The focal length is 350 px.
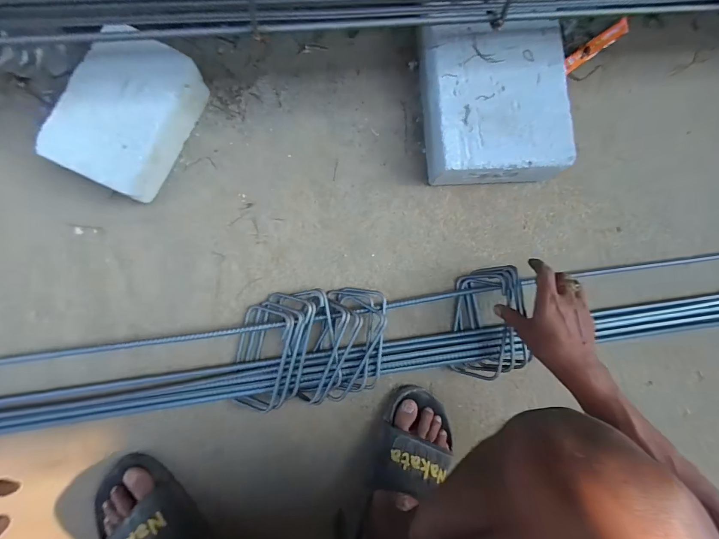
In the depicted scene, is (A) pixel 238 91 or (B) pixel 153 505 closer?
(B) pixel 153 505

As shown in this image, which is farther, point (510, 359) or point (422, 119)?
point (422, 119)

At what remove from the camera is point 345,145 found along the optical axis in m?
0.539

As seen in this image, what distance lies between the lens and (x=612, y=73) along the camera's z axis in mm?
587

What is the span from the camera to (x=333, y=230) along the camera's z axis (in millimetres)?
532

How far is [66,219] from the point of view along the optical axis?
494mm

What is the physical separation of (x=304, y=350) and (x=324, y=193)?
0.237 meters

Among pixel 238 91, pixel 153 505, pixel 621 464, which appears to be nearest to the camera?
pixel 621 464

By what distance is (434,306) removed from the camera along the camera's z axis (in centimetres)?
53.6

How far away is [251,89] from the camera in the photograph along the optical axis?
532mm

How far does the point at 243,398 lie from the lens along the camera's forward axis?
0.497 metres

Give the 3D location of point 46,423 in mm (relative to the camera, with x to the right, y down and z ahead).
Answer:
(-434, 214, 478)

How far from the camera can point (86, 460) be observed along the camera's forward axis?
49.2cm

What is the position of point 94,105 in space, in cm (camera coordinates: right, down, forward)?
(-33.6, -20.8, 43.8)

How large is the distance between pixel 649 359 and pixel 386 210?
1.607 ft

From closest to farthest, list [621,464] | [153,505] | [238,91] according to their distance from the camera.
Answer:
[621,464] < [153,505] < [238,91]

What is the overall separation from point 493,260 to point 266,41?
495mm

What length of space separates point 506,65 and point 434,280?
1.068 feet

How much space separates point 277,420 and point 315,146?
41.8cm

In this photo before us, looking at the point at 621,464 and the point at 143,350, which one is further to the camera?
the point at 143,350

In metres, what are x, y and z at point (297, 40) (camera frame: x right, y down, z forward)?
(-0.097, -0.357, 0.539)

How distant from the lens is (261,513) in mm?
491

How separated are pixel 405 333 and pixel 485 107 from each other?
0.347m
